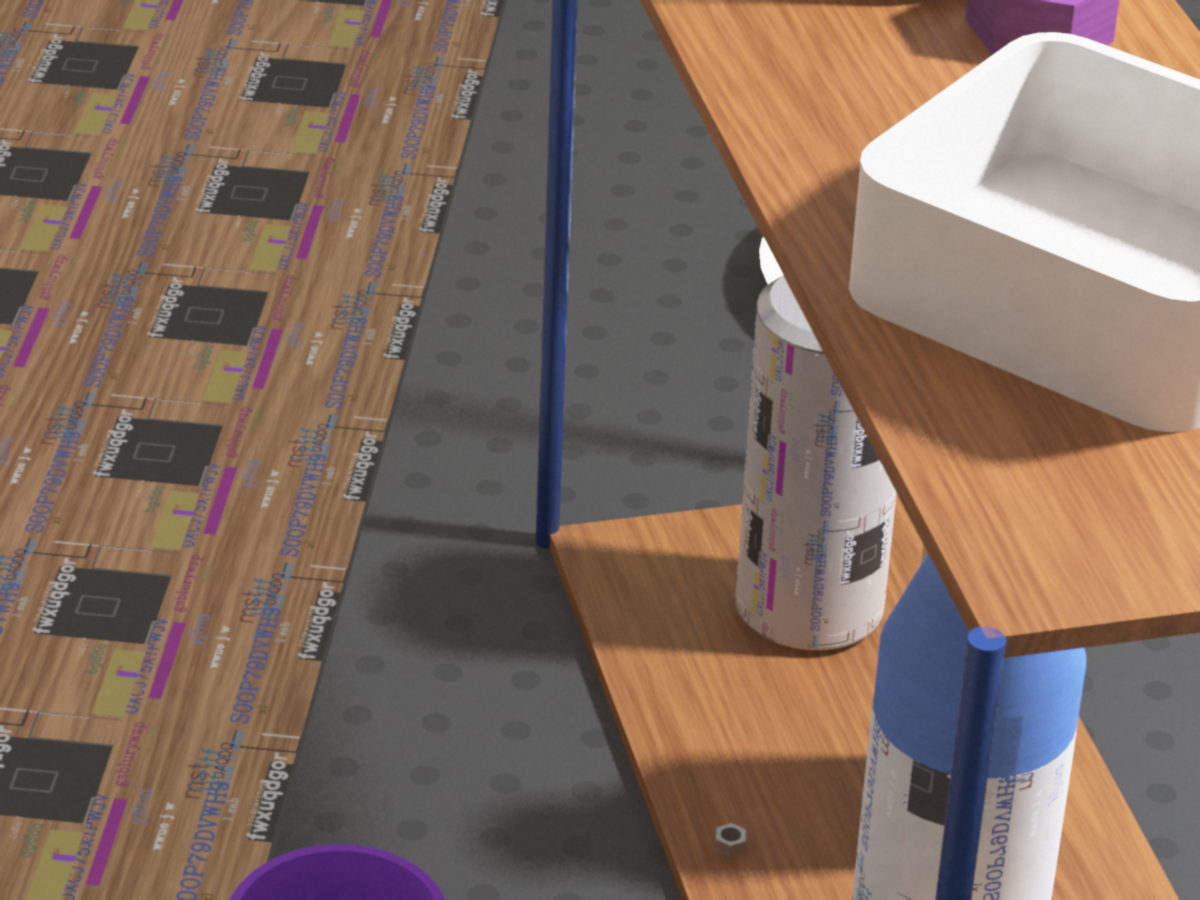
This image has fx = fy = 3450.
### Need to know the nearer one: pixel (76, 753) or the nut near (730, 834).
The nut near (730, 834)

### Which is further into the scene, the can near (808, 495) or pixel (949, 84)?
The can near (808, 495)

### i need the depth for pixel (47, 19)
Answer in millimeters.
3068 millimetres

